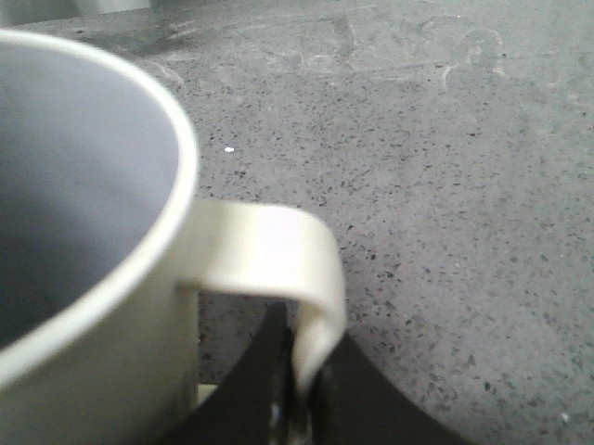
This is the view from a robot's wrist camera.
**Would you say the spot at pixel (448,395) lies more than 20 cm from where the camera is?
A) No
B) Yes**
A

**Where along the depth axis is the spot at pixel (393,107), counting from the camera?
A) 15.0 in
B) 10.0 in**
B

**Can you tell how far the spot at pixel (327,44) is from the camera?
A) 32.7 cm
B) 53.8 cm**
A

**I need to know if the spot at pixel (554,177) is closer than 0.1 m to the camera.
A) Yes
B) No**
B

